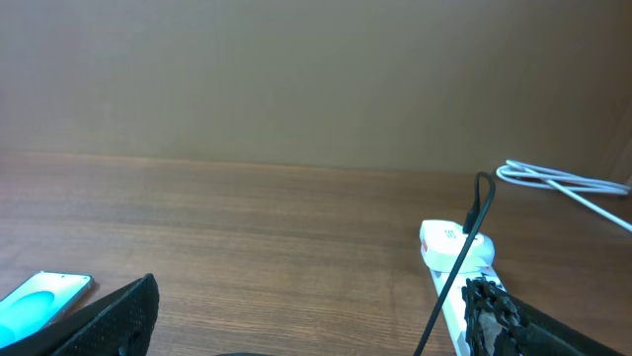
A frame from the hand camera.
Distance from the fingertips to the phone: 36 cm.
